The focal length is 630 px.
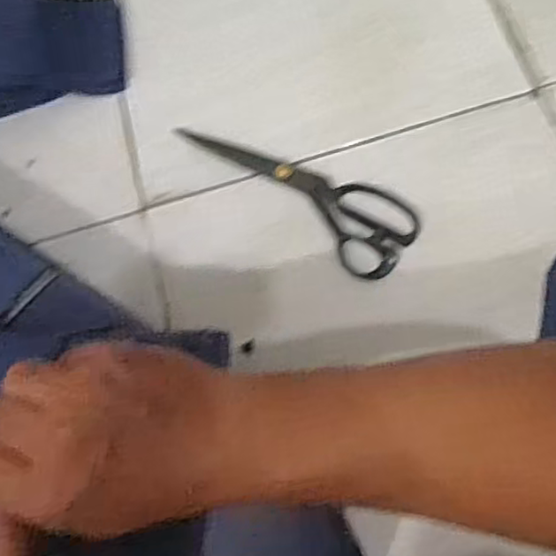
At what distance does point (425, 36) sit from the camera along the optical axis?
618 mm

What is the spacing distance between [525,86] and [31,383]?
516 mm

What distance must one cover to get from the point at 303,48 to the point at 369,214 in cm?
20.7

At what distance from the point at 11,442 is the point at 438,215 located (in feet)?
1.271

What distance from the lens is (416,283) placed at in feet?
1.854

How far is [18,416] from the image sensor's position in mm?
316

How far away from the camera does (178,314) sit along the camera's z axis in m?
0.580

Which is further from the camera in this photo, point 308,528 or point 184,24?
point 184,24

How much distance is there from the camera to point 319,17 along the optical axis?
644mm

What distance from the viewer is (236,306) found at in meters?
0.577

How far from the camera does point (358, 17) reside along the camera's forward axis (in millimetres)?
637

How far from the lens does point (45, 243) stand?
0.593 metres

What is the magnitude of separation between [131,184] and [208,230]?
94 mm

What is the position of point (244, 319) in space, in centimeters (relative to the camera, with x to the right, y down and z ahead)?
(-2.8, 2.9, 57.6)

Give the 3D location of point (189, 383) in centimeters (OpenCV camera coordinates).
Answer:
(-4.1, 4.4, 32.1)

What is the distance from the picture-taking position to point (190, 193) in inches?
23.97

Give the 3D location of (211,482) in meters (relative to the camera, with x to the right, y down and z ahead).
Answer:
(-0.028, 0.085, 0.312)

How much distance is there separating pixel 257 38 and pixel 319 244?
9.64 inches

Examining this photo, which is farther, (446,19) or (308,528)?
(446,19)

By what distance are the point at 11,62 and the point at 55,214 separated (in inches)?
6.50
